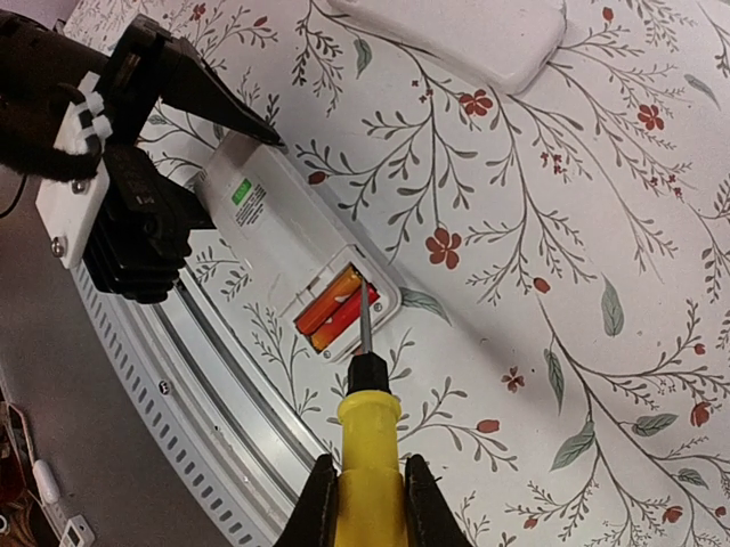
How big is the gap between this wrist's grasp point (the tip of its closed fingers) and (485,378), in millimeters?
94

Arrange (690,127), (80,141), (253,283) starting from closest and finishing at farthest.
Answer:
(80,141)
(690,127)
(253,283)

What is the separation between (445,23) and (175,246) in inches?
6.22

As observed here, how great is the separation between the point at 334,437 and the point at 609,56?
245mm

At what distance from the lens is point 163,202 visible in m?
0.10

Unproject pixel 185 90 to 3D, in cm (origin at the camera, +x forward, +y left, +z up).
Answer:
(14.5, 7.9, 7.9)

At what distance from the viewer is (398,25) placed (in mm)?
172

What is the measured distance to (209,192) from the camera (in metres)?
0.21

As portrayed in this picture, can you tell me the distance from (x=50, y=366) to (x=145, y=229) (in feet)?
1.25

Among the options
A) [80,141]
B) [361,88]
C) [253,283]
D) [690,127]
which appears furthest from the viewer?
[253,283]

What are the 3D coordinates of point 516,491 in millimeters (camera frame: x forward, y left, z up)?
(162, -74, -109)

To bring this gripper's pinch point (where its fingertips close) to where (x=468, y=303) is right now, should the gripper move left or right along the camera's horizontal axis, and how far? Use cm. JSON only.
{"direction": "right", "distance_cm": 4.5}

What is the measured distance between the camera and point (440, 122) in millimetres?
180

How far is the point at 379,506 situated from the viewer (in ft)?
0.24

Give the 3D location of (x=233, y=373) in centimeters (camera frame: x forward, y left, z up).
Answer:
(22.3, 8.1, -6.2)

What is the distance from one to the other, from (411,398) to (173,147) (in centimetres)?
23.1

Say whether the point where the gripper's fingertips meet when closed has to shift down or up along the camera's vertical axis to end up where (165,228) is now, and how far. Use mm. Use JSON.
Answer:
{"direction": "up", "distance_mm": 65}

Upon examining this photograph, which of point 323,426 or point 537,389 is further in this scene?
point 323,426

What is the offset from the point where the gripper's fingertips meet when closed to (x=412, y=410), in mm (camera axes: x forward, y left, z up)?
(89, -21, -16)

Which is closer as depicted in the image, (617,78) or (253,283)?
(617,78)

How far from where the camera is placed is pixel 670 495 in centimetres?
13.1

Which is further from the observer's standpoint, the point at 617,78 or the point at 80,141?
the point at 617,78

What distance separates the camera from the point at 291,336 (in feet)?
0.68

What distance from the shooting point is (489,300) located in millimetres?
171

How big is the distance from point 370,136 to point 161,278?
129 mm

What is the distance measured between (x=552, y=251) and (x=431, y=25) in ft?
0.40

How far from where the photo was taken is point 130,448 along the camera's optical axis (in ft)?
0.87
